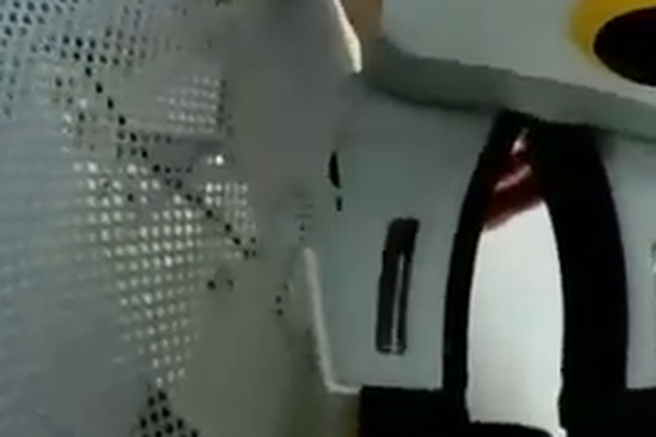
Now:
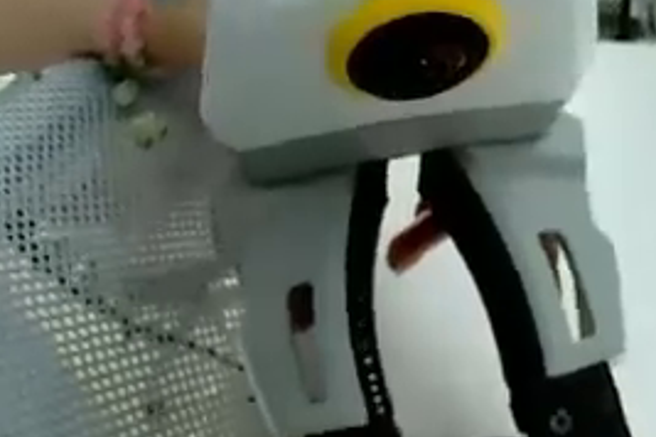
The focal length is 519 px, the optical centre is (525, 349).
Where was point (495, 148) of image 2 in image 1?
[636, 144]
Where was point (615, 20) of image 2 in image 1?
out of view
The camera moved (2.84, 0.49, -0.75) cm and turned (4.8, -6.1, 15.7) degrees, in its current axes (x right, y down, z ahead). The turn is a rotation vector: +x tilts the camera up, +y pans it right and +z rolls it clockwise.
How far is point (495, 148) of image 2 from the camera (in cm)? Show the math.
Match in image 1: (636, 144)
Lens distortion: too large to triangulate
Estimated depth ≈ 11.5 cm
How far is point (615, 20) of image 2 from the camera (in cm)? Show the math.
Match in image 1: out of view, so can't triangulate
Estimated depth ≈ 185.0 cm
